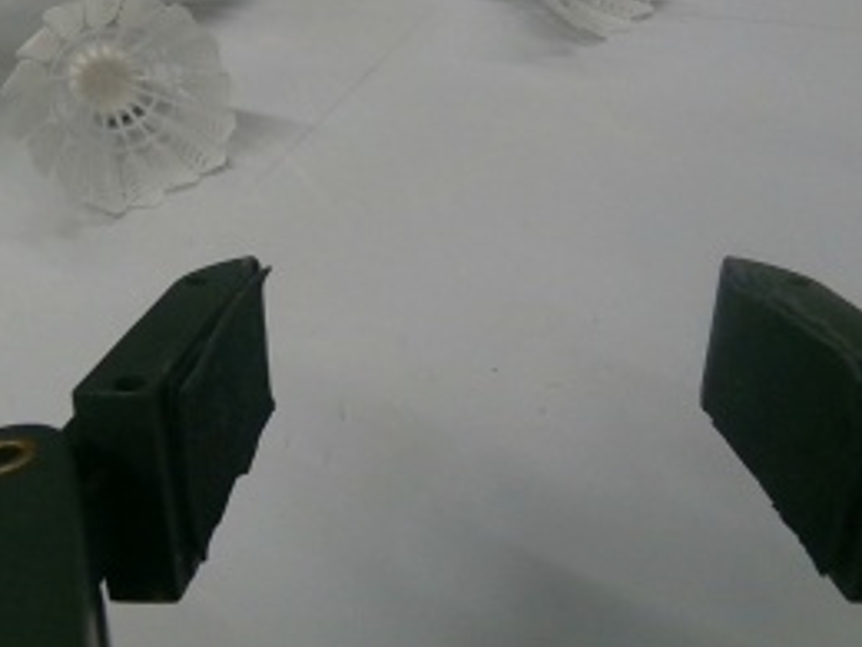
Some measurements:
Q1. Tell me if the white feathered shuttlecock at (117,87) would slide into a 4 centimetres opening without touching the sides.
[a] No [b] Yes
A1. [a]

